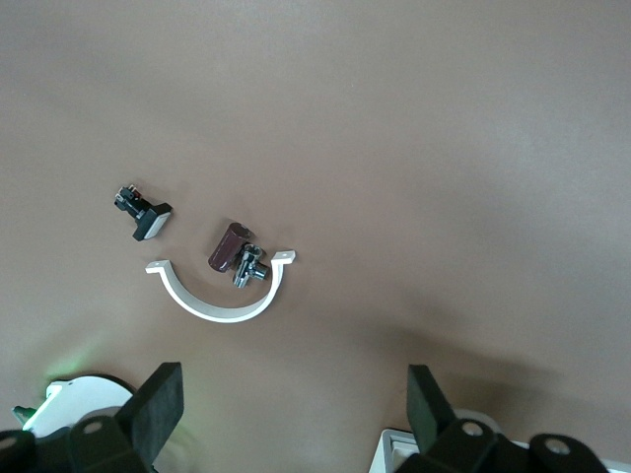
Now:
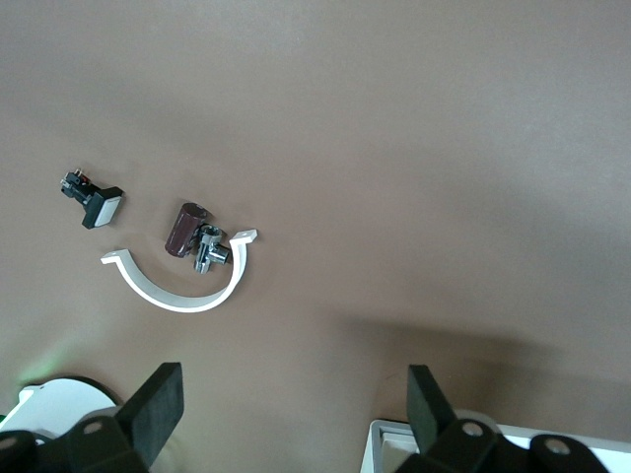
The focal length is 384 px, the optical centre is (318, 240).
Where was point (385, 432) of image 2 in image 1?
[394, 440]
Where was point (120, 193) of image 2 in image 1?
[169, 209]
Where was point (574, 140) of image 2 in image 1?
[588, 193]
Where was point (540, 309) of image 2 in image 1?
[545, 337]
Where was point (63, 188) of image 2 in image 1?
[116, 201]
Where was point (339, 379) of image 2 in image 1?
[356, 390]
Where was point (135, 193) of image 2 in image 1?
[183, 210]
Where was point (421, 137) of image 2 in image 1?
[454, 180]
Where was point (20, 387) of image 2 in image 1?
[47, 382]
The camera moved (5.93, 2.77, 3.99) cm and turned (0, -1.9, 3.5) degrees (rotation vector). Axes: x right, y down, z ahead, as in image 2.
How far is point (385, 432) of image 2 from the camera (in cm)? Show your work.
In image 1: (394, 440)
Lens distortion: small
Without the rotation = (394, 440) rotated by (0, 1.9, -3.5) degrees = (420, 436)
Disparity in x = 420 - 385 = 35 px
Pixels from centre = 420 - 318 = 102 px
Depth = (focal length * move right - pixels from centre * move ahead) / disparity = (384 * 5.93 - 102 * 3.99) / 35 = (2277.12 - 406.98) / 35 = 1870.14 / 35 = 53.4 cm
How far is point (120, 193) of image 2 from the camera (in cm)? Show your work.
In image 1: (169, 209)
Lens distortion: small
Without the rotation = (169, 209) rotated by (0, 1.9, -3.5) degrees = (182, 218)
Disparity in x = 182 - 120 = 62 px
Pixels from centre = 182 - 318 = -136 px
Depth = (focal length * move right - pixels from centre * move ahead) / disparity = (384 * 5.93 - (-136) * 3.99) / 62 = (2277.12 - (-542.64)) / 62 = 2819.76 / 62 = 45.5 cm
